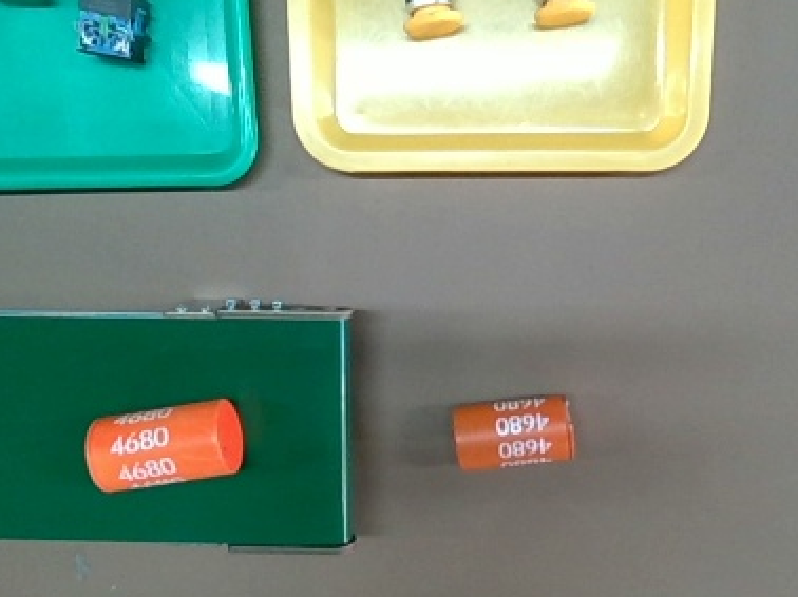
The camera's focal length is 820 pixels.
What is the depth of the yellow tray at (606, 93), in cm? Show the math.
Physical span ≈ 26.6 cm
Edge pixels: (290, 9), (712, 9)
Span in the image = 712 − 290 = 422 px
Depth = focal length × physical span ÷ span in the image = 820 × 26.6 ÷ 422 = 51.7 cm
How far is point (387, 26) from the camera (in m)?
0.532
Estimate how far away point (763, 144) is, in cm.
54.3
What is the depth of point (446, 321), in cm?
57.0
